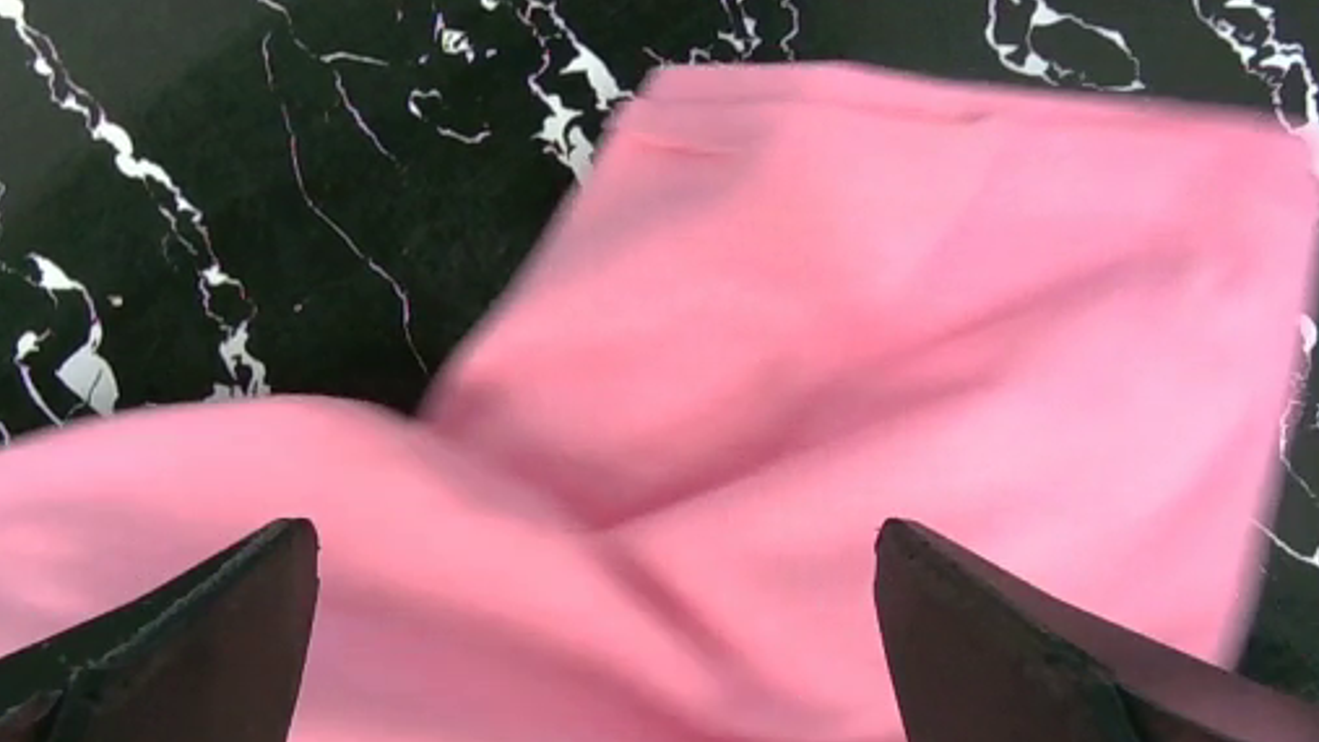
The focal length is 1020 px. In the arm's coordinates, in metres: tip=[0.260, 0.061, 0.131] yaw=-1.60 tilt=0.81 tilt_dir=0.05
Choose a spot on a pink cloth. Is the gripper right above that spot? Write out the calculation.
Pink cloth: at (833, 300)
Going straight down, the gripper lands at: (636, 459)
Error right in the picture ≈ 0.050 m
Error up in the picture ≈ 0.040 m
Picture right, in the arm's axes = (cos(yaw), sin(yaw)) = (cos(-1.60), sin(-1.60)) = (-0.029, -1.000)
Picture up, in the arm's axes = (-sin(yaw), cos(yaw)) = (1.000, -0.029)
Move = error right * picture right + error up * picture up = 0.050 * (-0.029, -1.000) + 0.040 * (1.000, -0.029) = (0.039, -0.051) m
Goal = tip + move = (0.260, 0.061) + (0.039, -0.051) = (0.299, 0.010) m
Length of the move = sqrt(0.039^2 + (-0.051)^2) = 0.064 m
Lined up (within 0.02 m)? 0.064 >= 0.02, so no
